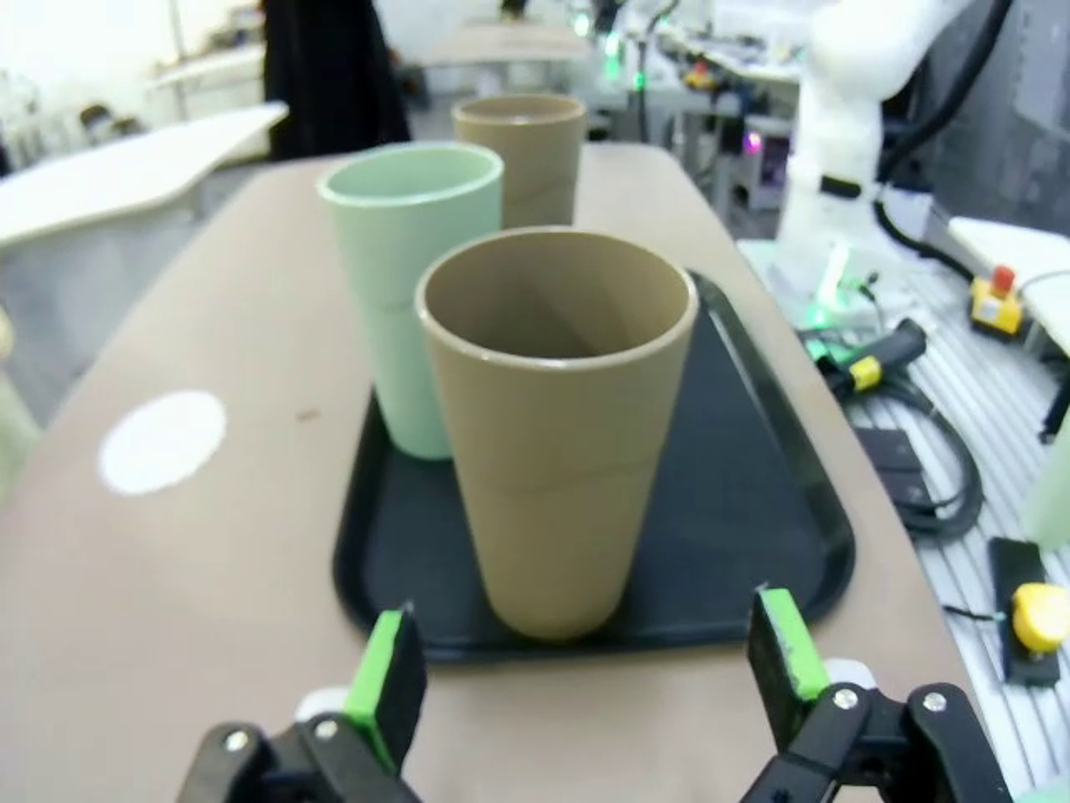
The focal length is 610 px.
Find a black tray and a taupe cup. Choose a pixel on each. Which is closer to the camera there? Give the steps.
Black tray: at (744, 514), depth ≈ 31.3 cm
Taupe cup: at (559, 327), depth ≈ 23.1 cm
Compare the depths: 23.1 < 31.3
Closer: taupe cup
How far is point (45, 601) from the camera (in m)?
0.263
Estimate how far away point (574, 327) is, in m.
0.230
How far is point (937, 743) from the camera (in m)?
0.069
